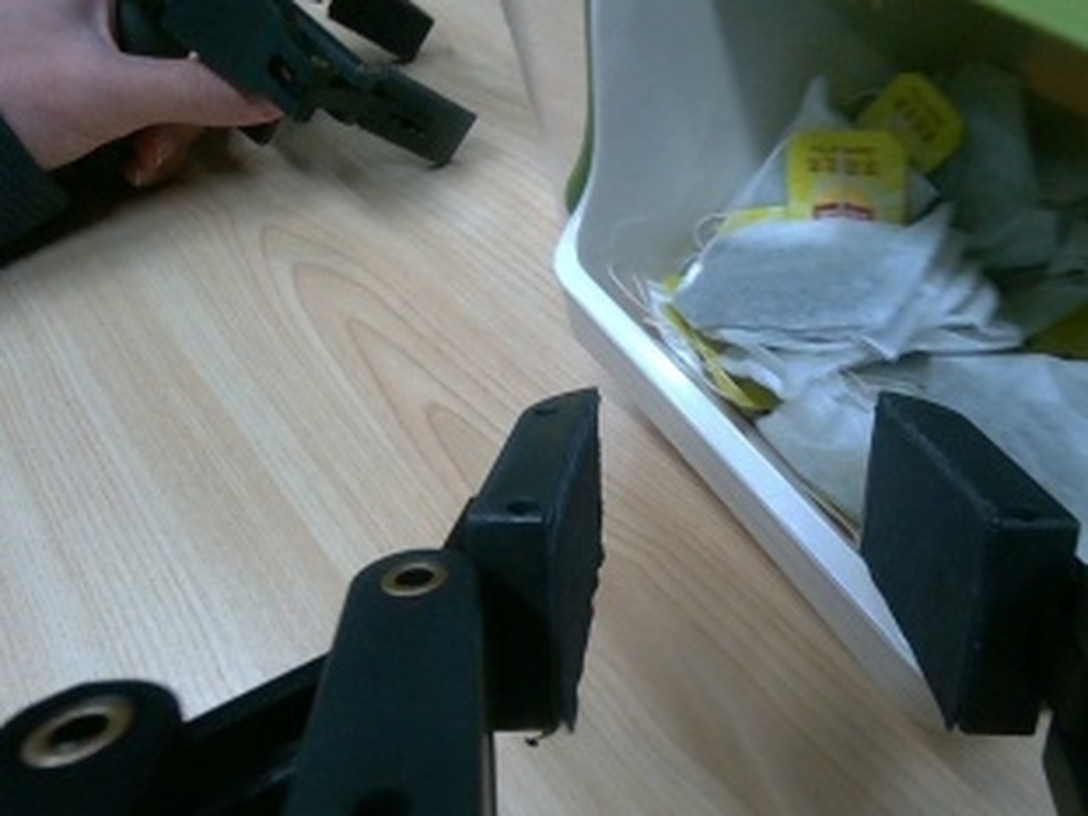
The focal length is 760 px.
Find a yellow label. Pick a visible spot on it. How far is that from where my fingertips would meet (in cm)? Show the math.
Where the fingertips would meet: at (720, 464), depth ≈ 11.2 cm
Yellow label: at (911, 113), depth ≈ 18.2 cm
Ahead = object depth - fingertip depth = 18.2 - 11.2 = 7.0 cm
Right of the fingertips ≈ 5.2 cm
Down from the fingertips ≈ -8.0 cm
Distance = √(ahead² + right² + down²) = √(7.0² + 5.2² + (-8.0)²) = 11.8 cm
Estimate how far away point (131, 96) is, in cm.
24.7
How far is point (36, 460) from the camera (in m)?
0.218
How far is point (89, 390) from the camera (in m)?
0.234
